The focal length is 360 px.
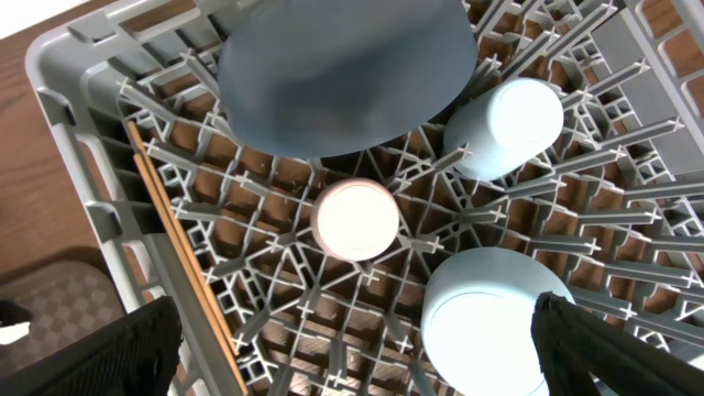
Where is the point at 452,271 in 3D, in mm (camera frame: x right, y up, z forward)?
(81, -58, 277)

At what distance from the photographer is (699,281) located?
0.33 metres

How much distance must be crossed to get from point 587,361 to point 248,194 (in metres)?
0.31

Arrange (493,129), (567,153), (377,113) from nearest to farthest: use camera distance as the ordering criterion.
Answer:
(377,113) → (493,129) → (567,153)

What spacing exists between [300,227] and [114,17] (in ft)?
0.74

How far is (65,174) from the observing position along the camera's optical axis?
1.168 ft

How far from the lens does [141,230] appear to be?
29.8 cm

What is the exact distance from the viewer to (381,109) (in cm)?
20.9

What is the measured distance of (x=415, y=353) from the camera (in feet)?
1.11

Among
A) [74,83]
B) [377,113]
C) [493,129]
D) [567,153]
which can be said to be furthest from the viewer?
[567,153]

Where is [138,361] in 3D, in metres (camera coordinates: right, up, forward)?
(-0.047, -0.037, 0.079)

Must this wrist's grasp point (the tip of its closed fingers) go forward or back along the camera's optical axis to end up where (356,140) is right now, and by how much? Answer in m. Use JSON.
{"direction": "forward", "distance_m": 0.120}

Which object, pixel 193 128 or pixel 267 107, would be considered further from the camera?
pixel 193 128

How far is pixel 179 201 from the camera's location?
331 mm

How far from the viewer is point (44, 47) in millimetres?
267

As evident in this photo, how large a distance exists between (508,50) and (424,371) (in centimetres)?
32.1

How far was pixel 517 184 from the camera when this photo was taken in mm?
348

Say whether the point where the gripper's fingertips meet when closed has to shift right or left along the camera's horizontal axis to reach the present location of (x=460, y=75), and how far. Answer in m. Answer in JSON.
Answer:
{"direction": "right", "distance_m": 0.072}

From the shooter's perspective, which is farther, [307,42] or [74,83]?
[74,83]

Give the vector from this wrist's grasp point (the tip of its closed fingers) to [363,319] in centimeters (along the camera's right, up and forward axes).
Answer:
(1.4, -8.4, 24.9)

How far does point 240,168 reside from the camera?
0.35 meters

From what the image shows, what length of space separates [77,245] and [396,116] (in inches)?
13.40

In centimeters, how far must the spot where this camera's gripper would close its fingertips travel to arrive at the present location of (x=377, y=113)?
14.3

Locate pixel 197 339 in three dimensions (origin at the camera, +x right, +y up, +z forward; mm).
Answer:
(-126, -119, 295)

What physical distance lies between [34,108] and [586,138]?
21.86 inches

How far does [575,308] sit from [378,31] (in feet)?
0.61

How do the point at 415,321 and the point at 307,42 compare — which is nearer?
the point at 307,42
